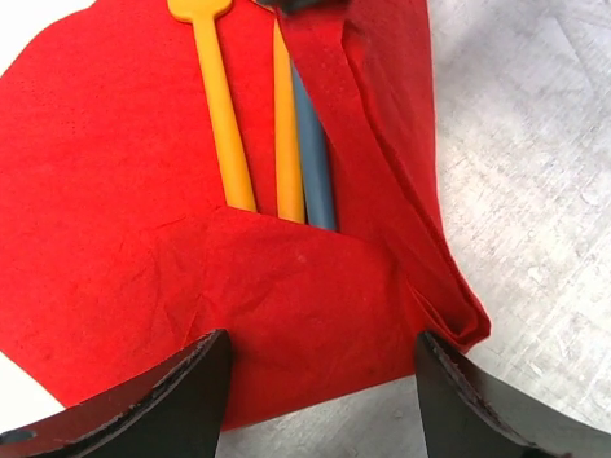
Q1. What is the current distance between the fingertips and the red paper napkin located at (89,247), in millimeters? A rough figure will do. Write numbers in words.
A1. eighty millimetres

